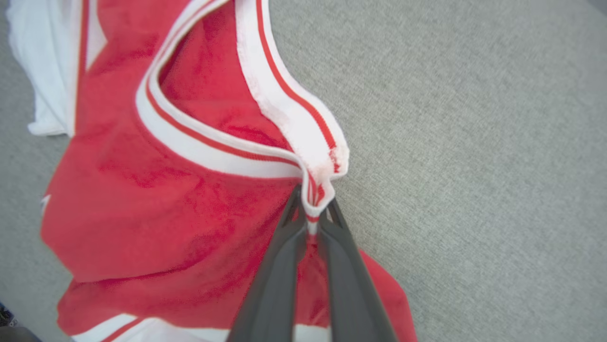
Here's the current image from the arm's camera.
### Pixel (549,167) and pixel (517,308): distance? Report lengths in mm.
I get 92 mm.

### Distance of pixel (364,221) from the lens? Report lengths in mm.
I'd estimate 136 mm.

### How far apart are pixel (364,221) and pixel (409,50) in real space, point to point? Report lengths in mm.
I'd say 111 mm.

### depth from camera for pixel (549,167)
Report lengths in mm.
That's 145 mm.

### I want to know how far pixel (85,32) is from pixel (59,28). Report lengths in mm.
About 17 mm apart.

